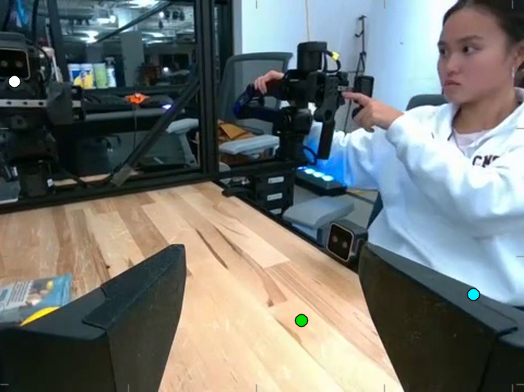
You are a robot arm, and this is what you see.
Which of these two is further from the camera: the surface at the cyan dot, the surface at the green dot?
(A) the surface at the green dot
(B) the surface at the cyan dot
(A)
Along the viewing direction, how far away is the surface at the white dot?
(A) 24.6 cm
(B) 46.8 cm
(B)
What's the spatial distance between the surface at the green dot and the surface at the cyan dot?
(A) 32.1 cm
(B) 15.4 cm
(A)
